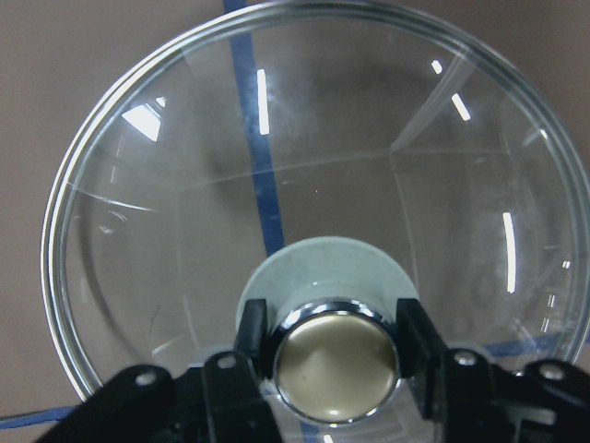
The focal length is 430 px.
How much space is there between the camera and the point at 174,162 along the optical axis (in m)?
0.21

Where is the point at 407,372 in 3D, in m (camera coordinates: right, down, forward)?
(0.033, 0.049, 0.138)

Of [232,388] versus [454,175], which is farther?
[454,175]

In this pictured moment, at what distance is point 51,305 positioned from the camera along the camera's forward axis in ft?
0.62

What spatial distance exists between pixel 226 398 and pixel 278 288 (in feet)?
0.18

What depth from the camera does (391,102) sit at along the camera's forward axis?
198 mm

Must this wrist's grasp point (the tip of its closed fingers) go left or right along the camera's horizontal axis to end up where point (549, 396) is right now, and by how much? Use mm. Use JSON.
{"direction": "right", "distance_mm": 44}

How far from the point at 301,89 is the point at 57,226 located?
124 millimetres

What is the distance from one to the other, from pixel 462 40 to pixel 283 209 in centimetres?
10.7

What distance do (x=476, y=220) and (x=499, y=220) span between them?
12 millimetres

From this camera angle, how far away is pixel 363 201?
208 millimetres

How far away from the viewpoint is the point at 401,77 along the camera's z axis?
19.6cm

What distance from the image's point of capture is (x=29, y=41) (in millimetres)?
183

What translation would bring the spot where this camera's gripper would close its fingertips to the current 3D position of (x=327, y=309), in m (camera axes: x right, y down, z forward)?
(-0.004, -0.012, -0.031)

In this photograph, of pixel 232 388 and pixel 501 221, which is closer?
pixel 232 388

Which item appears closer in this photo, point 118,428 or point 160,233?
point 118,428

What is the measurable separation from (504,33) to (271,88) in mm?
106

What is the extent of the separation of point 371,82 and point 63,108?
13.9 cm

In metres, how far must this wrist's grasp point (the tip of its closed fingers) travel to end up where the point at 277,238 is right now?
0.06

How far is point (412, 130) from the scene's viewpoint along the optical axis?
20.2cm

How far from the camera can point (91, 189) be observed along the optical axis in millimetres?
205

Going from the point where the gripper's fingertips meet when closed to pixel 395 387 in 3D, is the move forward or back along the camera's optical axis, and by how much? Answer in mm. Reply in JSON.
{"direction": "back", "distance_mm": 27}

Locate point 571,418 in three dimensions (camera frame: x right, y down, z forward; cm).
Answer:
(5.7, 4.2, 9.0)

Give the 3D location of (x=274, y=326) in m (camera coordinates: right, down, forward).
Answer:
(-0.009, 0.034, 0.137)

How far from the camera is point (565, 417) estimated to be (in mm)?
92

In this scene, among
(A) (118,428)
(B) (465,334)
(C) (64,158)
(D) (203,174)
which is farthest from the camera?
(B) (465,334)

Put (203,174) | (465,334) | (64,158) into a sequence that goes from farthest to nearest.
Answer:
(465,334)
(203,174)
(64,158)
